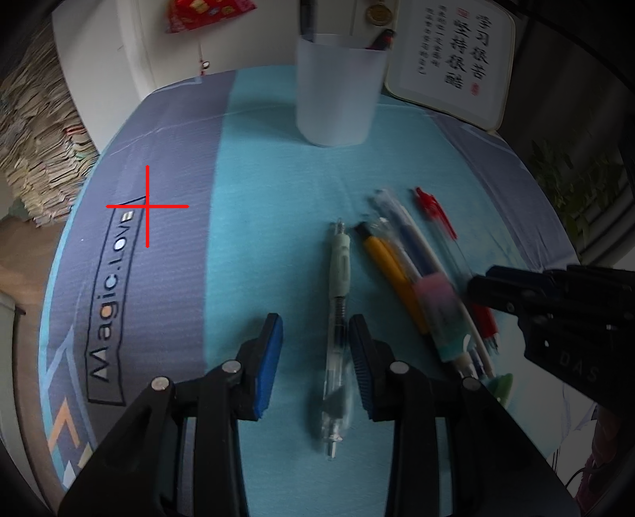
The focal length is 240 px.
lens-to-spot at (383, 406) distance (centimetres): 7
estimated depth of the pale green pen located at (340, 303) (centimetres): 13
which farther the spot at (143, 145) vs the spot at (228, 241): spot at (143, 145)
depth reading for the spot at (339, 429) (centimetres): 10
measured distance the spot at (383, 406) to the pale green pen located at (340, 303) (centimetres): 7
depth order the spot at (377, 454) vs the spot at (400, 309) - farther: spot at (400, 309)
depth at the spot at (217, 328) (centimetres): 12
